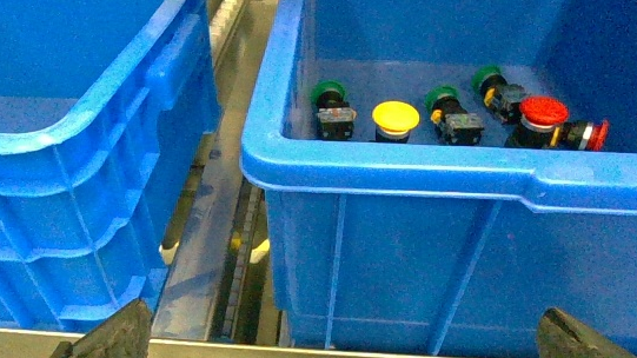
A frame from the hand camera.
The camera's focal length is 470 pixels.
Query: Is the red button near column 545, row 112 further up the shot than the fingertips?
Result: Yes.
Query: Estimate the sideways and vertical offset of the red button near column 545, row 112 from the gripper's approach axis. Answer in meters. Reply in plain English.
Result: To center the red button near column 545, row 112 on the tool axis, the gripper moves 0.235m to the right and 0.073m down.
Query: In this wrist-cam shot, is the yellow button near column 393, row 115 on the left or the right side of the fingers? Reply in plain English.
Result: I'm going with right.
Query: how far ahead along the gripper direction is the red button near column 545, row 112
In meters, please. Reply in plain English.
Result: Something like 0.364m.
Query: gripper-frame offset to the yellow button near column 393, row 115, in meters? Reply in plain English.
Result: It's 0.083m to the right, 0.071m down and 0.344m forward in the gripper's frame.
